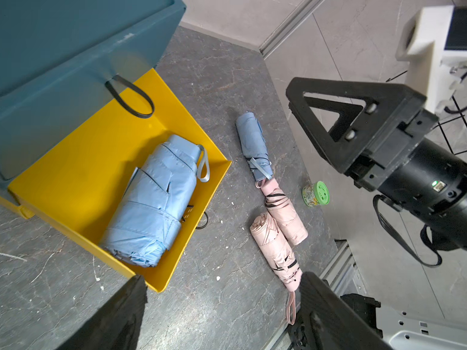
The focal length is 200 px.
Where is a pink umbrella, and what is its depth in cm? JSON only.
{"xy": [279, 204], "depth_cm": 49.9}
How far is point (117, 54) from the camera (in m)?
0.140
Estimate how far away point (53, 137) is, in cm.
14.8
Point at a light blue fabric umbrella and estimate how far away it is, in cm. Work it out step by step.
Pixel: (140, 234)
Endpoints: (128, 184), (183, 215)
Apparent span = √((183 − 128)² + (215 − 184)²) = 63 px
Physical span ≈ 7.1 cm
Distance = focal length × physical span / apparent span = 200 × 7.1 / 63 = 22.5 cm
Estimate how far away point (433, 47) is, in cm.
15.3
